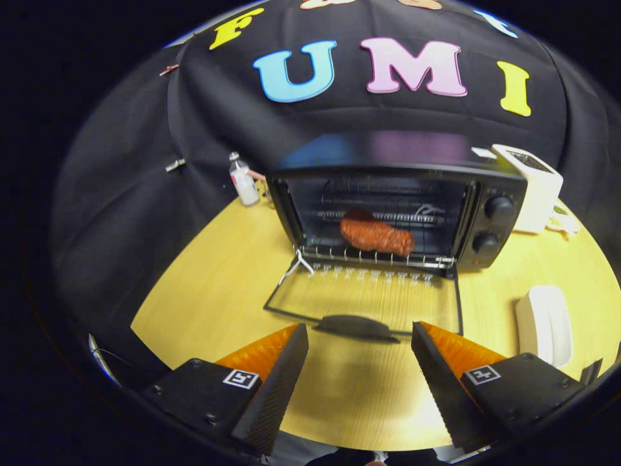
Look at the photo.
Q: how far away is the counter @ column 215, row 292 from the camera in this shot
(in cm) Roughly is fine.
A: roughly 39 cm
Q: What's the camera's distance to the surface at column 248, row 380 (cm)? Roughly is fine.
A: roughly 7 cm
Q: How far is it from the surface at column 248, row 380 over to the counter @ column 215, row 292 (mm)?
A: roughly 368 mm
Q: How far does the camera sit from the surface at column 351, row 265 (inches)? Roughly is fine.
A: roughly 13 in
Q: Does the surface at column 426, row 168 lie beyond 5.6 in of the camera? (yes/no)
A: yes
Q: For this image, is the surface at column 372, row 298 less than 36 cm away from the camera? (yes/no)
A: yes
